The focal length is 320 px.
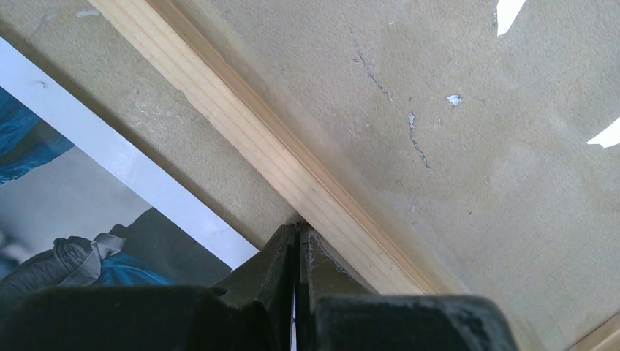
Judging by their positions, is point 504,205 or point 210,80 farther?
point 504,205

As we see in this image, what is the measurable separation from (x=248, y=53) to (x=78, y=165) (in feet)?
0.285

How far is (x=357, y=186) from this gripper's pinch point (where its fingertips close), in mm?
35

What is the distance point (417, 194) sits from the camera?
0.499 feet

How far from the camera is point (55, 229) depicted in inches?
5.45

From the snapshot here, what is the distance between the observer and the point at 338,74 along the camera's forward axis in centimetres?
13.5

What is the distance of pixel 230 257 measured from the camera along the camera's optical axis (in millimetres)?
148

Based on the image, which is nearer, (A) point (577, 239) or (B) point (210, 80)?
(B) point (210, 80)

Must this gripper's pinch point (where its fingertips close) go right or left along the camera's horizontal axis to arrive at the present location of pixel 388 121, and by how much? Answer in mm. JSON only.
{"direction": "right", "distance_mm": 41}

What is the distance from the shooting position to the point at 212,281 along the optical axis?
15.1 centimetres

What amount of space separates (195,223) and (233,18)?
8.9 cm

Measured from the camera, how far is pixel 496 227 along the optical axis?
0.160 meters

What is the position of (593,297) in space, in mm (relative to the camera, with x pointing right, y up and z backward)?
(158, -67, -177)

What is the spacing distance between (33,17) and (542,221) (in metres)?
0.246

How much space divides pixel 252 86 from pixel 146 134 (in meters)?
0.050

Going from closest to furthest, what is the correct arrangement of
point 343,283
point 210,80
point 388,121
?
point 343,283
point 210,80
point 388,121

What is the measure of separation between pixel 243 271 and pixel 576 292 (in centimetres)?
19.2

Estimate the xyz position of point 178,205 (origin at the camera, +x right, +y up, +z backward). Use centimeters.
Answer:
(-6.1, -1.2, -14.0)

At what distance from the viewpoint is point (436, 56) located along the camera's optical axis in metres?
0.137

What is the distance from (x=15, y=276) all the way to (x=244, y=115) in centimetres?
13.2

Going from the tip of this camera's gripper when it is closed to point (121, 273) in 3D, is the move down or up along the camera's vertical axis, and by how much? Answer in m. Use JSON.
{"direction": "down", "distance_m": 0.019}

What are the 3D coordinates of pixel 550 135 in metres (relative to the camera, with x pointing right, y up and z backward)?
(0.114, 0.021, -0.151)

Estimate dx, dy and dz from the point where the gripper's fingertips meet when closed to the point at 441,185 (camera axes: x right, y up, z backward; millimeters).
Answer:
(69, 22, -4)

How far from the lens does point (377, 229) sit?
151 millimetres

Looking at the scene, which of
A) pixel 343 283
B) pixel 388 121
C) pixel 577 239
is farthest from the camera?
pixel 577 239

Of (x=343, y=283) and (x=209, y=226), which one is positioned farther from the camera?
(x=209, y=226)

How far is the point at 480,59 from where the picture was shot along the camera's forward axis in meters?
0.139
